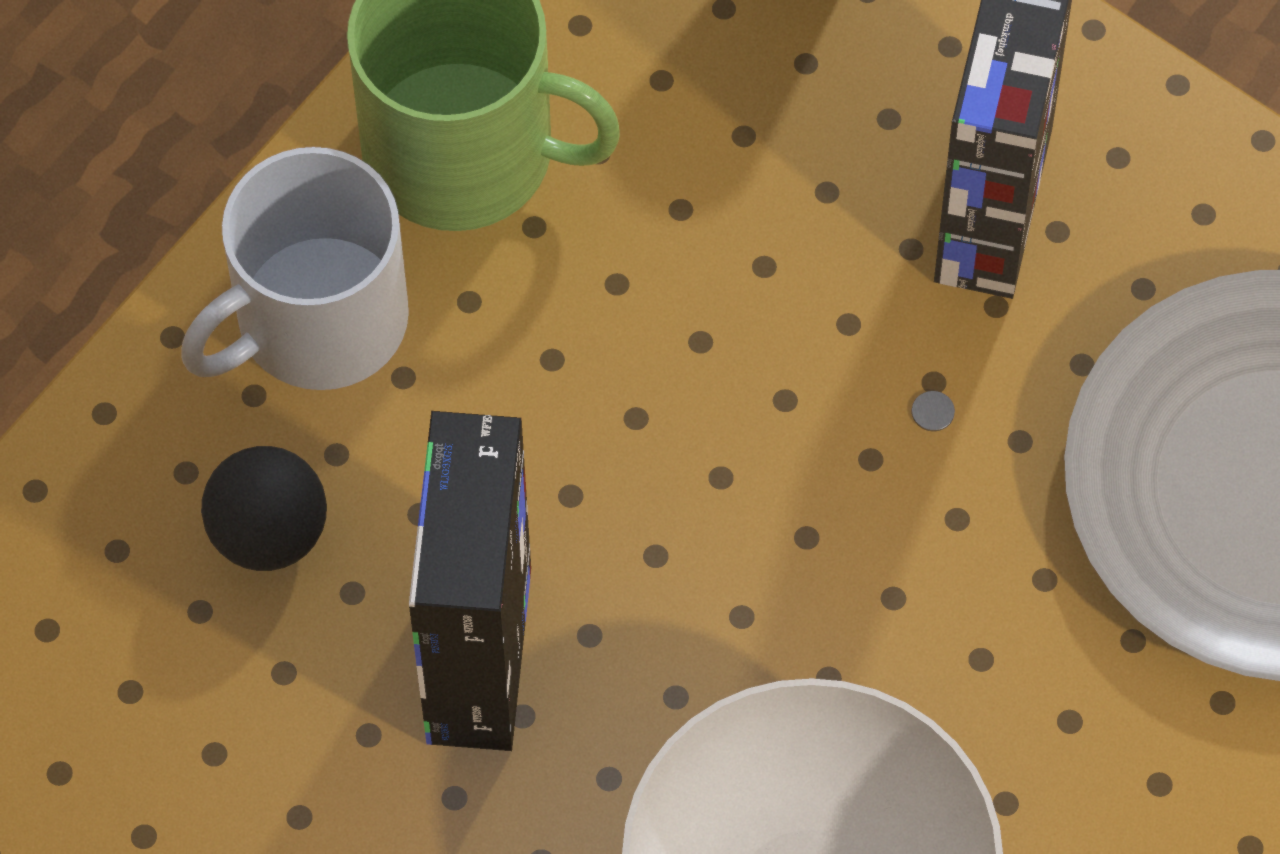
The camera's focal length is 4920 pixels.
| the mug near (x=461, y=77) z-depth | 2.34 metres |
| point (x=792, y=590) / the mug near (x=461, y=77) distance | 0.30 metres |
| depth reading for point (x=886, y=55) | 2.35 metres |
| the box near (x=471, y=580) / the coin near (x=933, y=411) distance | 0.30 metres |
